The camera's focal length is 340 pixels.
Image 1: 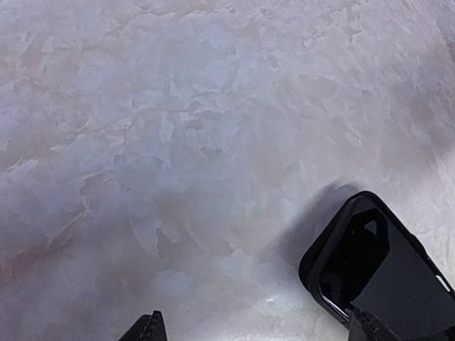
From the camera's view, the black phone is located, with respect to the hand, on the right.
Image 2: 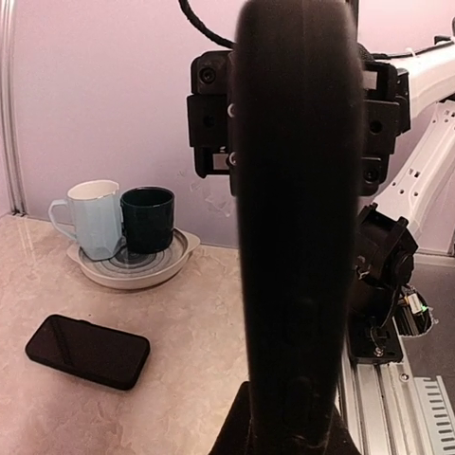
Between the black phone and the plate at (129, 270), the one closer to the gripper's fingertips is the black phone.
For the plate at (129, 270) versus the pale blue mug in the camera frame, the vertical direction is down.
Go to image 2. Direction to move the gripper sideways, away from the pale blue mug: right.
